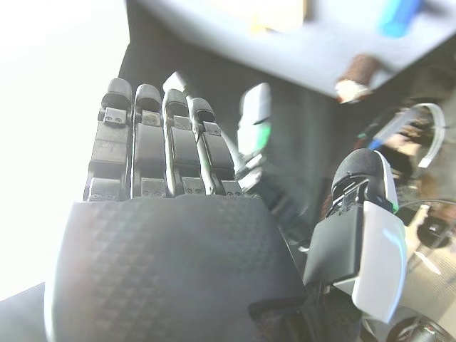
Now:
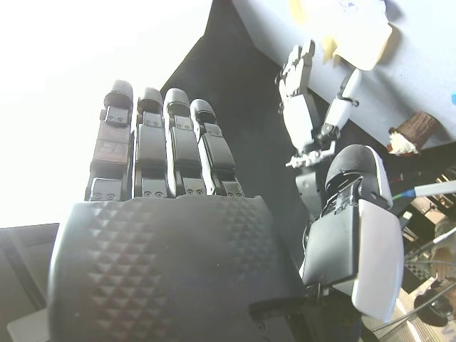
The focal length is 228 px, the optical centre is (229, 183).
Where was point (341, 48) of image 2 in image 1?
[263, 18]
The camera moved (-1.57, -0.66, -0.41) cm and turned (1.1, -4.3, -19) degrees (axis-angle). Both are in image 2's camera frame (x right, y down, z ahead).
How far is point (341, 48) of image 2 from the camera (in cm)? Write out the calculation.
Match in image 1: (263, 18)
Lens distortion: too large to triangulate
Depth ≈ 37.4 cm
